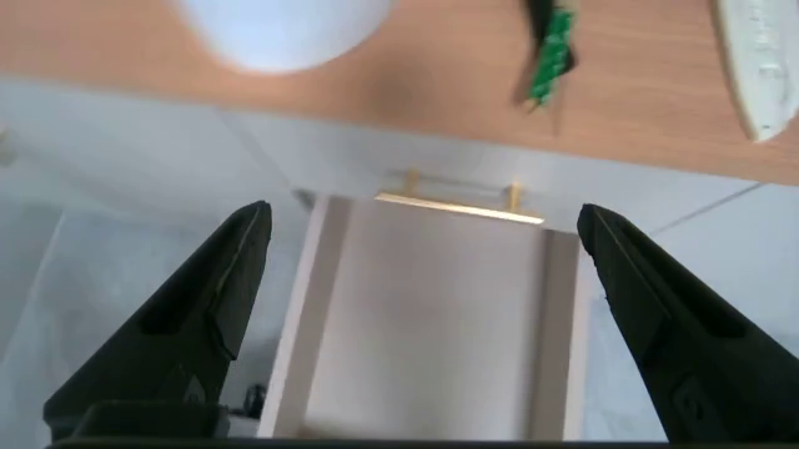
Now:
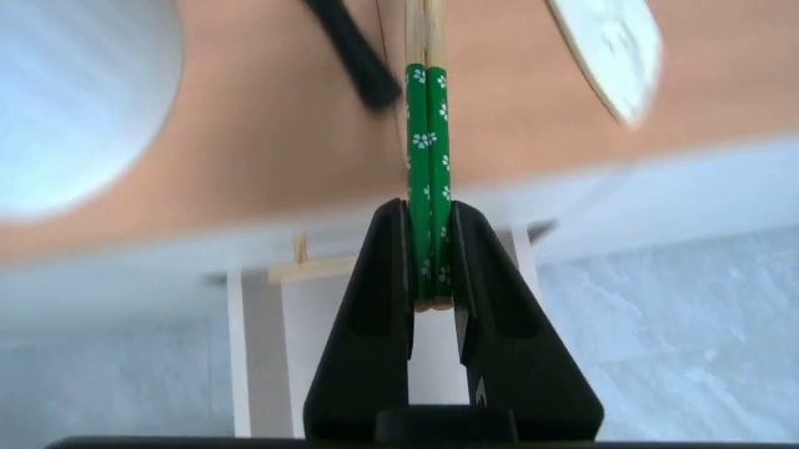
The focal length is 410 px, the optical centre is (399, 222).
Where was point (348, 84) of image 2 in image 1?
[519, 45]
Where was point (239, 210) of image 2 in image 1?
[401, 120]
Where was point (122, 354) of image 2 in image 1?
[172, 250]
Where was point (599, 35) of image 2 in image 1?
[757, 65]
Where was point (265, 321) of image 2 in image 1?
[330, 249]
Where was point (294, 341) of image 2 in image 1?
[343, 278]
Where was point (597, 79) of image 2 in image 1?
[742, 102]
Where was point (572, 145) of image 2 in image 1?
[700, 153]
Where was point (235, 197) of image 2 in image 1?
[401, 109]
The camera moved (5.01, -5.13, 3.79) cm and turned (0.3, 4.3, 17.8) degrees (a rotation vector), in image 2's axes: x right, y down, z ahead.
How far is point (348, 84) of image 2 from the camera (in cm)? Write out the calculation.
In image 1: (519, 45)
Lens distortion: small
Corrected for the turn = (519, 45) rotated by (-0.3, -4.3, -17.8) degrees = (428, 27)
Parallax in x = 428 - 348 = 80 px
Pixels from centre = 428 - 399 = 29 px
Depth = (focal length · move right - pixels from centre · move ahead) / parallax = (410 · 5.01 - 29 · 3.79) / 80 = (2054.1 - 109.91) / 80 = 1944.19 / 80 = 24.3 cm
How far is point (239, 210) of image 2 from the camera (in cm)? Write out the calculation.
In image 1: (401, 120)
Lens distortion: small
Corrected for the turn = (401, 120) rotated by (-0.3, -4.3, -17.8) degrees = (340, 131)
Parallax in x = 340 - 239 = 101 px
Pixels from centre = 340 - 399 = -59 px
Depth = (focal length · move right - pixels from centre · move ahead) / parallax = (410 · 5.01 - (-59) · 3.79) / 101 = (2054.1 - (-223.61)) / 101 = 2277.71 / 101 = 22.6 cm
